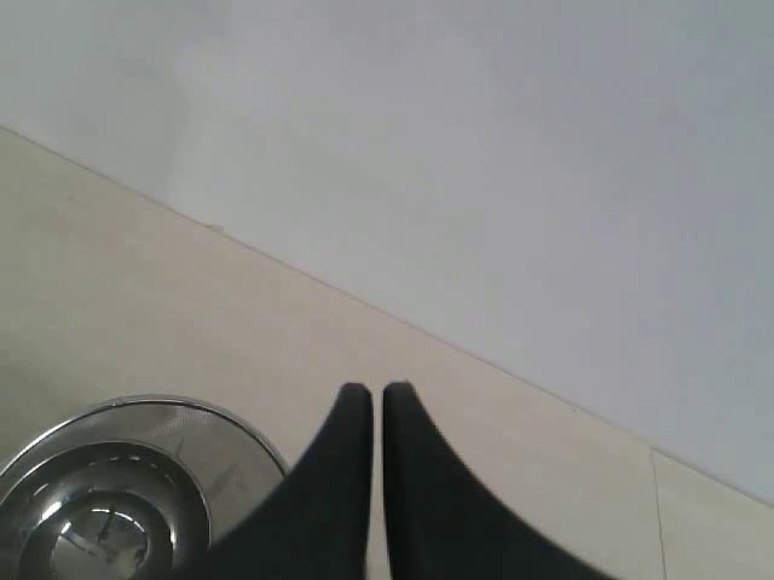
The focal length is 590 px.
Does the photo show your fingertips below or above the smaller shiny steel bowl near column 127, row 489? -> In the photo, the fingertips are above the smaller shiny steel bowl near column 127, row 489.
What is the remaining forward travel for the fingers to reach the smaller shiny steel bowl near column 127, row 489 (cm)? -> It's 22.3 cm.
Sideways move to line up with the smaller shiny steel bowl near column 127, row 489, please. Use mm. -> I'd say 169 mm to the left.
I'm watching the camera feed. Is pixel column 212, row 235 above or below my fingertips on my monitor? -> In the picture, pixel column 212, row 235 is above the fingertips.
